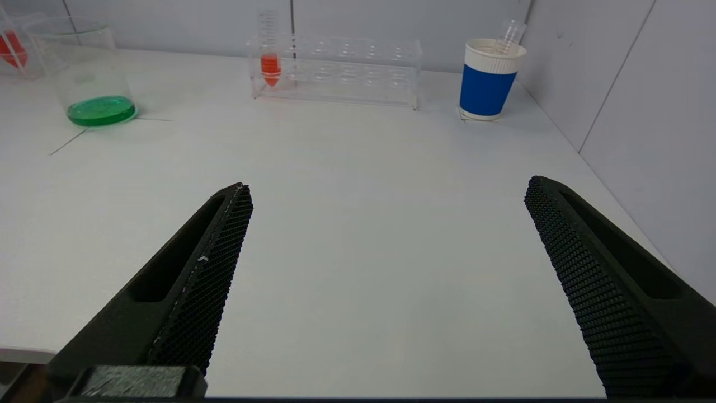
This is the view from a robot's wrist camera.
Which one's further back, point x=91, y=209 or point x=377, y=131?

point x=377, y=131

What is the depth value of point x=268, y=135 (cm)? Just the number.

43.6

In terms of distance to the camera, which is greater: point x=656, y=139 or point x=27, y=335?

point x=656, y=139

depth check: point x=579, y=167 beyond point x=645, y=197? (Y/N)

Y

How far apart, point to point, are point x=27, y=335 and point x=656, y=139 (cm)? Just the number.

50.6

